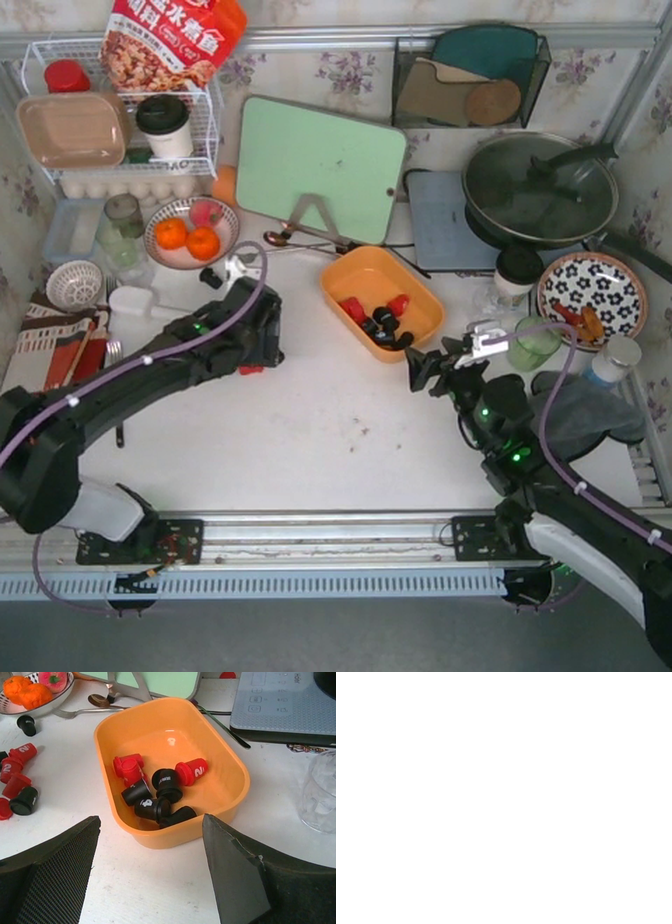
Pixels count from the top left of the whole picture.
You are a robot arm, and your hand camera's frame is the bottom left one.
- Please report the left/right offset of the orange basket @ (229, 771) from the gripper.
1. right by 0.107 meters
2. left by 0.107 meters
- 1
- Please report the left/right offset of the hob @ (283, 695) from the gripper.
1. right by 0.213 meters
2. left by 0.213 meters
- 1
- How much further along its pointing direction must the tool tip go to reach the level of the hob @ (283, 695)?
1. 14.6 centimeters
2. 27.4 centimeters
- 2
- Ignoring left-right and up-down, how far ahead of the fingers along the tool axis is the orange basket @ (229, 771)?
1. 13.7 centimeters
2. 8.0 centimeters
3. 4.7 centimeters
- 1
